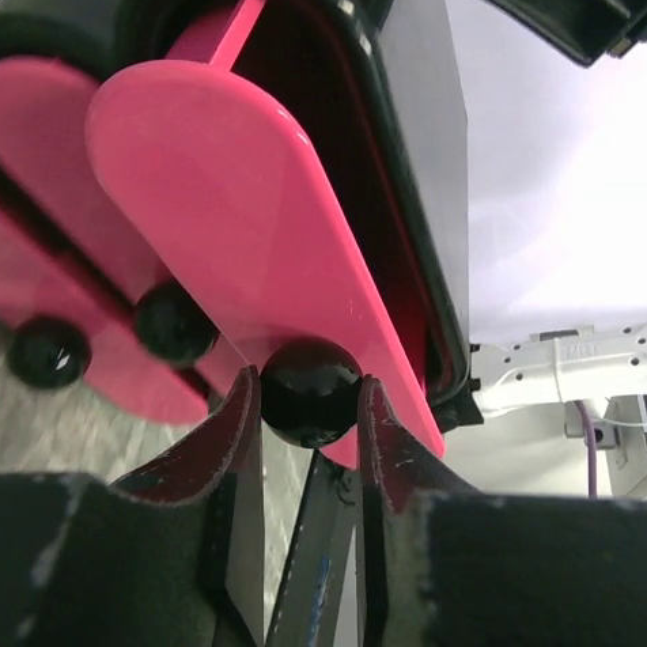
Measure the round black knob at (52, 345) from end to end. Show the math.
Physical span ≈ 2.6 cm
Opposite edges: (36, 387), (62, 321)
Span in pixels = √((62 − 36)² + (387 − 321)²) = 71 px
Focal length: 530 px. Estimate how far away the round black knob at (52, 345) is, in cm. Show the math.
Depth = focal length × physical span ÷ span in pixels = 530 × 2.6 ÷ 71 = 19.4 cm
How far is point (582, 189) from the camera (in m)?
0.69
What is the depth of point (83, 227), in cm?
17.2
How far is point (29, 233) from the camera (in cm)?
17.5
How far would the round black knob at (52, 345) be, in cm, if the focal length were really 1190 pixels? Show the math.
Depth = focal length × physical span ÷ span in pixels = 1190 × 2.6 ÷ 71 = 43.6 cm
